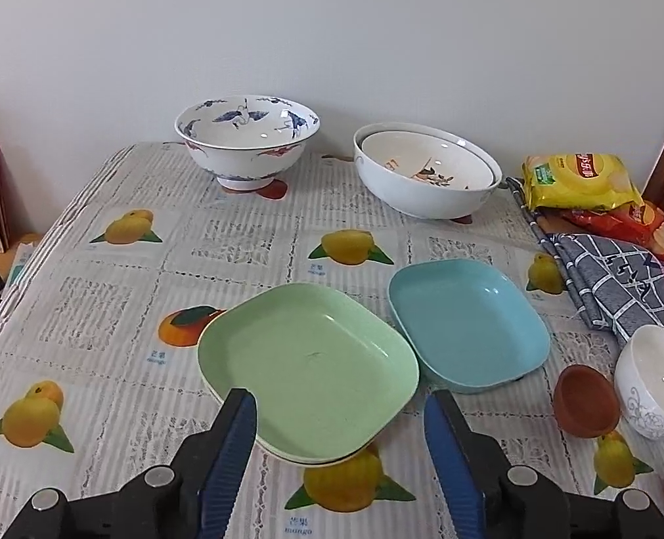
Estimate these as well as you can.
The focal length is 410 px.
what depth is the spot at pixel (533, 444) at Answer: 274 millimeters.
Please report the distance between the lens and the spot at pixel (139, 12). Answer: 453 millimeters.
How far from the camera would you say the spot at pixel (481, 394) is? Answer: 307 millimeters.
